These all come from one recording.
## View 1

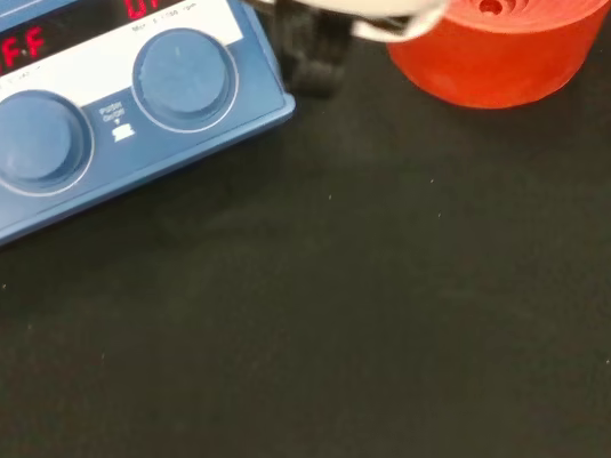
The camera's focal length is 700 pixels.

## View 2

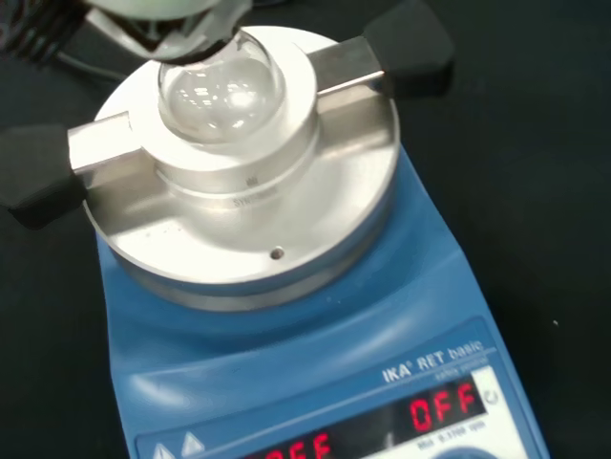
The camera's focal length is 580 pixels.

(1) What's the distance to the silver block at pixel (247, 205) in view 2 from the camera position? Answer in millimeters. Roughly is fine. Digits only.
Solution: 240
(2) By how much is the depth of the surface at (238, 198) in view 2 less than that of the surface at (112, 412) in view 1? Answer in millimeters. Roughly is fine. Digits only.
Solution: 37
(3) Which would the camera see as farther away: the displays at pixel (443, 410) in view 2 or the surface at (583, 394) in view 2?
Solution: surface at (583, 394) in view 2
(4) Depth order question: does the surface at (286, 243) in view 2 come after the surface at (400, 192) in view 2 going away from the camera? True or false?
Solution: false
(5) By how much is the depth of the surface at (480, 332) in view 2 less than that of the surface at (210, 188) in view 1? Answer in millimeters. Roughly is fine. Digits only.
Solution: 61
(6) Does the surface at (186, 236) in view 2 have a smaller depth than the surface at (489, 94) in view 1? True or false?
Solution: true
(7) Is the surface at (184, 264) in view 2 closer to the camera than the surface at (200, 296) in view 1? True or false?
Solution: true
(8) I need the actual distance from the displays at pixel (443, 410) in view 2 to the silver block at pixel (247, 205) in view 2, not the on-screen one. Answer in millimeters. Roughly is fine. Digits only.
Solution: 115
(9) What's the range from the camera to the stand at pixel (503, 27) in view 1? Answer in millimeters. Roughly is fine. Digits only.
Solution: 270
